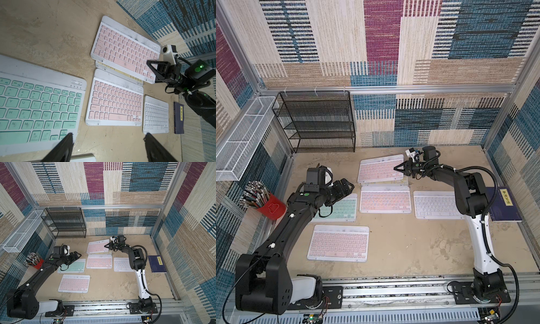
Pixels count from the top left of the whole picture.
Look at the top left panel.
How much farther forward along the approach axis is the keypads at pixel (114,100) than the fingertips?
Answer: 16.6 centimeters
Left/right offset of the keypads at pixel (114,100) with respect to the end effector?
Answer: Right 0.9 centimeters
